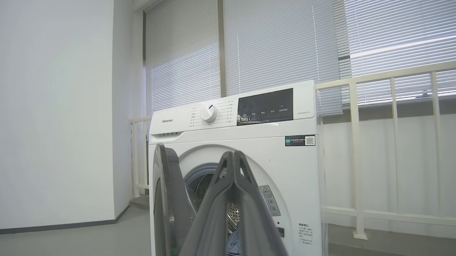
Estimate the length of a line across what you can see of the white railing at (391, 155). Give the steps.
True size: about 79.8 cm
Opposite edges: (385, 71), (396, 220)
Size in pixels = sqrt((396 - 385)^2 + (220 - 71)^2) = 149 px
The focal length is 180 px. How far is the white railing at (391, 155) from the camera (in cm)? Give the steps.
Distance = focal length * true size / size in pixels = 180 * 79.8 / 149 = 96.4 cm
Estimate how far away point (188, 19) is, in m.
1.538
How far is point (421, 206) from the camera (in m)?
0.874
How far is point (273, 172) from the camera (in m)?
0.415
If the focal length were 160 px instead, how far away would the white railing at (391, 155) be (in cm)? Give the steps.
Distance = focal length * true size / size in pixels = 160 * 79.8 / 149 = 85.7 cm
